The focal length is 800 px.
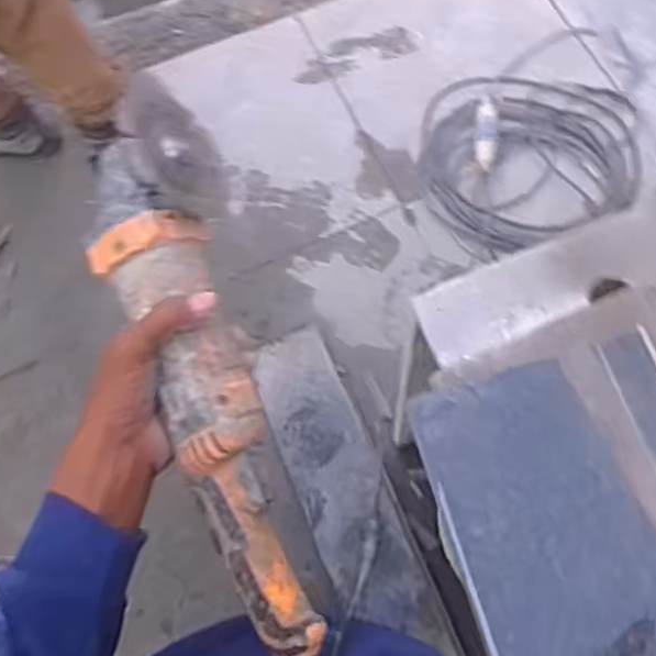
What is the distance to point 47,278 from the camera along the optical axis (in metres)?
1.693

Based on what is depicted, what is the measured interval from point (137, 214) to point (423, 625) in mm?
1063

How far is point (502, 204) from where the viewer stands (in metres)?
1.704

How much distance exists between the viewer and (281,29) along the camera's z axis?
1937 mm

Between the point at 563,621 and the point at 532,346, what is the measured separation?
0.255 metres

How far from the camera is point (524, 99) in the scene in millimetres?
1771

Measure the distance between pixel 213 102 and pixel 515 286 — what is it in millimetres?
1202

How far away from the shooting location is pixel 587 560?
735 mm

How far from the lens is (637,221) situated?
0.868m

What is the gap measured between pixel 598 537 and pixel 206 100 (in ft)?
4.717

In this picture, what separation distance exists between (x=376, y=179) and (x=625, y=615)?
118.0 centimetres

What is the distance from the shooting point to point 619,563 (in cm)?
73.2

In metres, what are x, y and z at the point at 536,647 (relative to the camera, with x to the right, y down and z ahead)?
(0.180, 0.264, 0.718)

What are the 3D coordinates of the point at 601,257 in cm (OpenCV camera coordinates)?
(30.3, -8.1, 86.4)

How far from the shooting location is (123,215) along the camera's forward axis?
574mm

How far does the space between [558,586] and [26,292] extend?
1.297 metres

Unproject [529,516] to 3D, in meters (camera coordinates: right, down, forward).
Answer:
(0.184, 0.165, 0.747)

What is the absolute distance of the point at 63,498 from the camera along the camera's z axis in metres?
0.519
